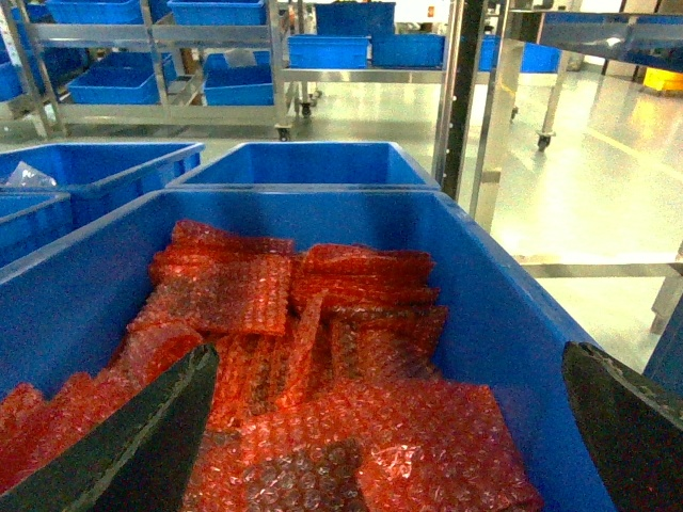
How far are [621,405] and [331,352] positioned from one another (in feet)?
0.970

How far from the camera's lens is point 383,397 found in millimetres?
260

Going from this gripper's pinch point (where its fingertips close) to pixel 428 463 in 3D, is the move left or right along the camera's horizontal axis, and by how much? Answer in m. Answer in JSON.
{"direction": "right", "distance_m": 0.031}

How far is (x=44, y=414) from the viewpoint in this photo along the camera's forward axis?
238 mm

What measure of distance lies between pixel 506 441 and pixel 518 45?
2.153 ft

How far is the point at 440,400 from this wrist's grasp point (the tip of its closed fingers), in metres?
0.171

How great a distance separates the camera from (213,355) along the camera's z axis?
0.325 feet

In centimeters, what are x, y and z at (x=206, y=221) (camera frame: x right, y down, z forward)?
(-16.8, -5.3, 50.9)

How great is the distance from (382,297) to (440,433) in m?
0.197

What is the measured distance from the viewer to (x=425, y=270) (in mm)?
443

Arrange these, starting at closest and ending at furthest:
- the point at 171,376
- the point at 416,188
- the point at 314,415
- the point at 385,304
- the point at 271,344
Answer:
the point at 171,376 → the point at 314,415 → the point at 271,344 → the point at 385,304 → the point at 416,188

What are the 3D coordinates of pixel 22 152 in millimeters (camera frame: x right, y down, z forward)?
(-635, -224, 836)

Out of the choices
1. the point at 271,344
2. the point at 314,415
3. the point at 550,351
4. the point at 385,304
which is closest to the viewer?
the point at 550,351

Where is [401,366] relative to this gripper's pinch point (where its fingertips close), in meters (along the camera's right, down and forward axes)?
(0.037, 0.063, 0.264)

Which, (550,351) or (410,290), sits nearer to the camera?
(550,351)

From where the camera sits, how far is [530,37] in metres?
0.675

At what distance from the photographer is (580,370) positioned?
0.310 ft

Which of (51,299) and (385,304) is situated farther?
(385,304)

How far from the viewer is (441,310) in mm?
415

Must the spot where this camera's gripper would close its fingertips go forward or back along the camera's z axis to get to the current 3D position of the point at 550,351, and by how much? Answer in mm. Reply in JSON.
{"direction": "forward", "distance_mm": 118}

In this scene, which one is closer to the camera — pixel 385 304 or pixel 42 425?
pixel 42 425

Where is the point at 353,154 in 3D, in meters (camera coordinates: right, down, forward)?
(0.013, -0.248, 0.950)

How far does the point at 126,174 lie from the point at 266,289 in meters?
0.354

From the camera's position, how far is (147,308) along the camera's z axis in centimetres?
38.7

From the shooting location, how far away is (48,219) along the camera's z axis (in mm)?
461

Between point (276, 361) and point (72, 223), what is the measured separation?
330mm

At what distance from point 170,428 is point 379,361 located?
11.42 inches
